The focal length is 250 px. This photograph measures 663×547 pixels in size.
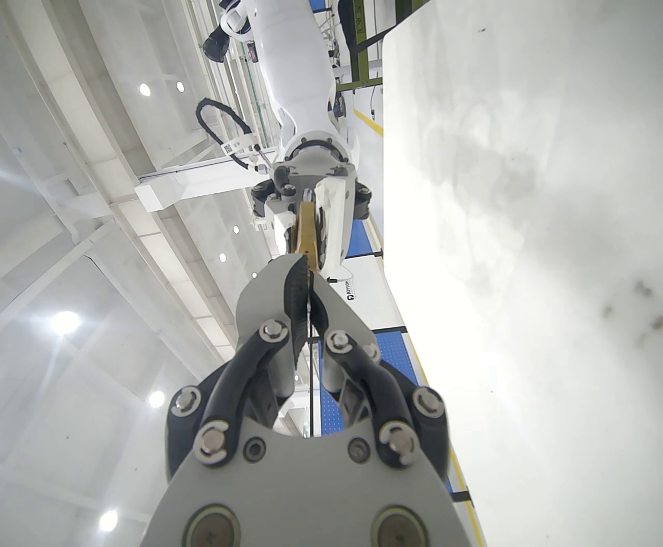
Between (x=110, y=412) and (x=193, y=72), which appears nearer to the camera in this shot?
(x=110, y=412)

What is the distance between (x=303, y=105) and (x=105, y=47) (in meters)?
4.705

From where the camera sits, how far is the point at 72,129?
8.470 ft

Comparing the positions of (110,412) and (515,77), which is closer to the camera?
(515,77)

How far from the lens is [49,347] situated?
220.8 centimetres

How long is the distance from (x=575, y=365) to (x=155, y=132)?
16.299ft

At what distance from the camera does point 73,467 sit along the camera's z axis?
2.203 meters

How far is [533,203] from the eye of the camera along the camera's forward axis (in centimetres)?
18.0

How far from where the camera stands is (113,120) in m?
3.036

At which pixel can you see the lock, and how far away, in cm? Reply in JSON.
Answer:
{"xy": [307, 232], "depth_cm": 13.1}

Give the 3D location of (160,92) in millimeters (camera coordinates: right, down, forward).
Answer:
(-2455, -2936, 3751)

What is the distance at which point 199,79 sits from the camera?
4.292m

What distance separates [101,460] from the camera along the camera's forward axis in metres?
2.485

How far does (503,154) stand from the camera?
0.206 metres

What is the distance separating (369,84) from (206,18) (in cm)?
461.8

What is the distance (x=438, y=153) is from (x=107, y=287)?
12.042ft

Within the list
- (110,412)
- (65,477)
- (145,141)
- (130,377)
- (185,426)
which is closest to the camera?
(185,426)

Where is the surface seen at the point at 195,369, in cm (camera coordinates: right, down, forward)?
(-203.5, 158.8, 417.9)
